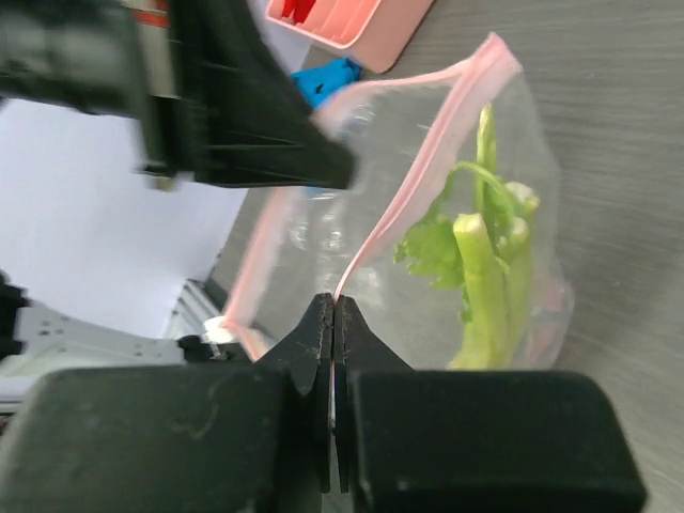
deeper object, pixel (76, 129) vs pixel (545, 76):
Pixel (76, 129).
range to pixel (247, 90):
0.194 metres.
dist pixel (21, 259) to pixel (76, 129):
0.229 metres.
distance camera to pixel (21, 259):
0.673 metres.
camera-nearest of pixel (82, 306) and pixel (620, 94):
Pixel (620, 94).
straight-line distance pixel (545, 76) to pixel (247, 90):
0.378 metres.
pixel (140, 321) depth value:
0.838 metres.
